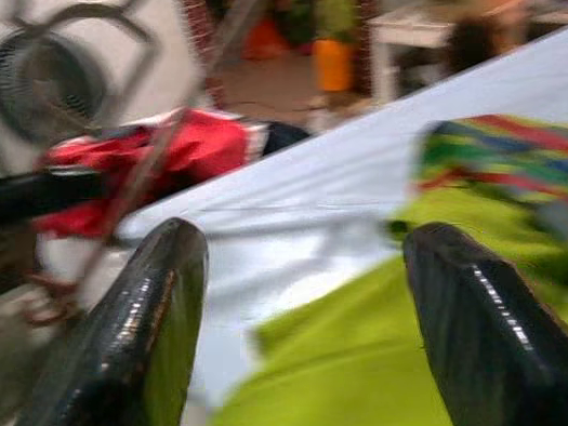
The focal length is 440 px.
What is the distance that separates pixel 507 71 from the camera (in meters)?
0.476

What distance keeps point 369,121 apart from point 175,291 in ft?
1.239

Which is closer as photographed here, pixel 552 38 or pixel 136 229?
pixel 136 229

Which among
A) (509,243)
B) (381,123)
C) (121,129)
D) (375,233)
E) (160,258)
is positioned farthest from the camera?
(121,129)

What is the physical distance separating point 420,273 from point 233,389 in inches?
5.47

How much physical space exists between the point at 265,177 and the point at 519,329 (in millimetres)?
310

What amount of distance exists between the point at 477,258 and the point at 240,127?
2.158 feet

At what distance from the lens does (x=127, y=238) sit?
0.331 metres

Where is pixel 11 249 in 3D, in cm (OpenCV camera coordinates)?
(-18.6, 2.5, 29.2)

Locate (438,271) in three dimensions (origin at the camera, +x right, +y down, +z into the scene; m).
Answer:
(0.029, 0.011, 0.084)

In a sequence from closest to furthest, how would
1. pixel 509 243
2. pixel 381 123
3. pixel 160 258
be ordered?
pixel 160 258, pixel 509 243, pixel 381 123

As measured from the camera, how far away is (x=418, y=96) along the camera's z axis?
45.3 centimetres

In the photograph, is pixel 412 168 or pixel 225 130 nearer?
pixel 412 168

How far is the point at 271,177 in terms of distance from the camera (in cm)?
36.4

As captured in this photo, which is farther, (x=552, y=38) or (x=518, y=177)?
(x=552, y=38)

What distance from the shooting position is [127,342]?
0.059 meters

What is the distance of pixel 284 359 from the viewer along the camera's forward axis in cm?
20.0

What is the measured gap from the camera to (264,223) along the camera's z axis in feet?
1.038

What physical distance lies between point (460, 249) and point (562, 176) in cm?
19.8

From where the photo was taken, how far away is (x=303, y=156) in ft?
1.268

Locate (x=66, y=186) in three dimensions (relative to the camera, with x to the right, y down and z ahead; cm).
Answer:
(-14.5, -1.8, 28.8)

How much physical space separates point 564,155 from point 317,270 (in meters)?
0.155

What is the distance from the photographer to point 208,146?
26.39 inches
